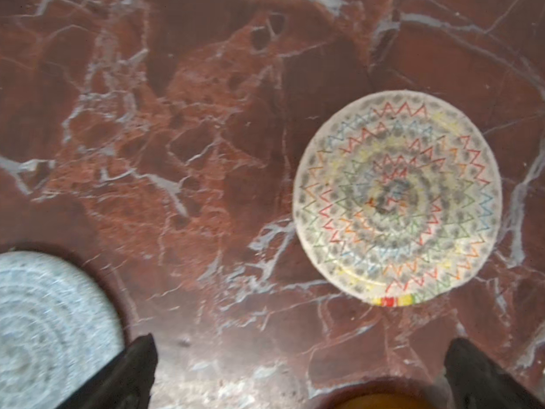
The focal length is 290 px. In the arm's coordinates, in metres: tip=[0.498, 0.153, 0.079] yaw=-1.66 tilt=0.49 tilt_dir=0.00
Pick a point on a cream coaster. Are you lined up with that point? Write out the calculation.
Cream coaster: at (397, 197)
Where the gripper would land: (298, 283)
Error right in the image ~ 0.052 m
Error up in the image ~ 0.044 m
Image right, in the arm's axes = (cos(yaw), sin(yaw)) = (cos(-1.66), sin(-1.66)) = (-0.089, -0.996)
Image up, in the arm's axes = (-sin(yaw), cos(yaw)) = (0.996, -0.089)
Move = error right * image right + error up * image up = 0.052 * (-0.089, -0.996) + 0.044 * (0.996, -0.089) = (0.039, -0.056) m
New position = tip + move = (0.498, 0.153) + (0.039, -0.056) = (0.537, 0.097) m
Distance to move = sqrt(0.039**2 + (-0.056)**2) = 0.068 m
Lined up (within 0.02 m)? 0.068 >= 0.02, so no
